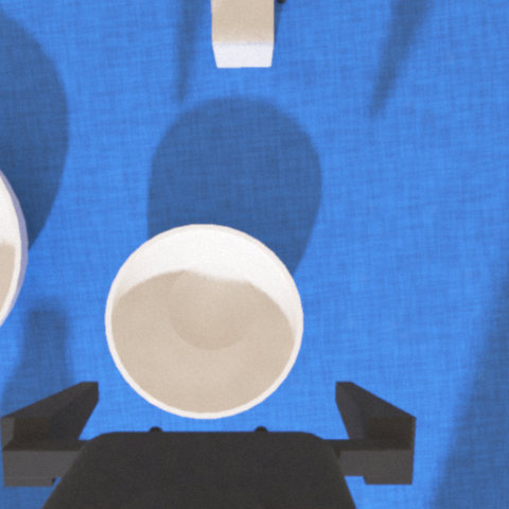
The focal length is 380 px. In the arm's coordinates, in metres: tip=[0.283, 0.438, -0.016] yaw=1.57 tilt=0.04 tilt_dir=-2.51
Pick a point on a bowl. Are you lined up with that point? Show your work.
Bowl: at (204, 321)
Spot straight below the gripper: (227, 336)
Gap right in the picture ~ -0.016 m
Gap up in the picture ~ 0.010 m
Picture right, in the arm's axes = (cos(yaw), sin(yaw)) = (cos(1.57), sin(1.57)) = (0.001, 1.000)
Picture up, in the arm's axes = (-sin(yaw), cos(yaw)) = (-1.000, 0.001)
Move = gap right * picture right + gap up * picture up = -0.016 * (0.001, 1.000) + 0.010 * (-1.000, 0.001) = (-0.010, -0.016) m
Target = tip + move = (0.283, 0.438) + (-0.010, -0.016) = (0.273, 0.422) m
Distance to move = sqrt((-0.010)**2 + (-0.016)**2) = 0.019 m
Lined up (within 0.02 m)? 0.019 < 0.02, so yes
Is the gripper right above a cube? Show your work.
Cube: at (243, 32)
Spot straight below the gripper: (227, 336)
Gap right in the picture ~ 0.009 m
Gap up in the picture ~ 0.181 m
Picture right, in the arm's axes = (cos(yaw), sin(yaw)) = (cos(1.57), sin(1.57)) = (0.001, 1.000)
Picture up, in the arm's axes = (-sin(yaw), cos(yaw)) = (-1.000, 0.001)
Move = gap right * picture right + gap up * picture up = 0.009 * (0.001, 1.000) + 0.181 * (-1.000, 0.001) = (-0.181, 0.009) m
Target = tip + move = (0.283, 0.438) + (-0.181, 0.009) = (0.102, 0.447) m
Distance to move = sqrt((-0.181)**2 + 0.009**2) = 0.181 m
Lined up (within 0.02 m)? 0.181 >= 0.02, so no
